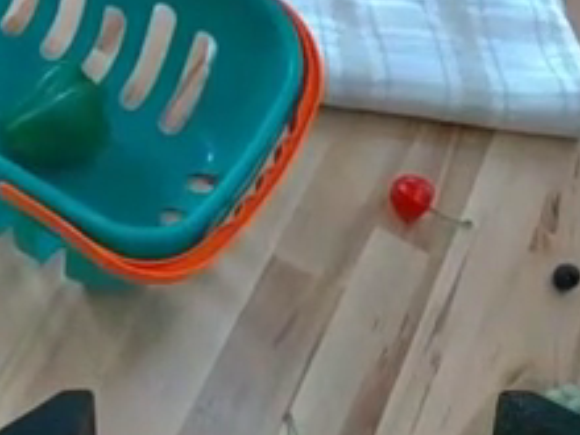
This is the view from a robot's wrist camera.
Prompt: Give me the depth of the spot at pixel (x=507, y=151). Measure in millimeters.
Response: About 550 mm from the camera.

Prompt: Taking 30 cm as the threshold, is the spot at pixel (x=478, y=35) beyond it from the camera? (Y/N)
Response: Y

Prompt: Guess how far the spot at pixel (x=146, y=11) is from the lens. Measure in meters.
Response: The depth is 0.448 m.

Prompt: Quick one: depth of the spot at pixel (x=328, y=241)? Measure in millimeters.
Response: I'd estimate 477 mm.

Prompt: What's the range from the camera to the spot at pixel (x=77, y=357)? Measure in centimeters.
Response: Depth: 40.3 cm.

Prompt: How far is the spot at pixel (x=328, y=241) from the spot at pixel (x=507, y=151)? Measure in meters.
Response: My estimate is 0.146 m.

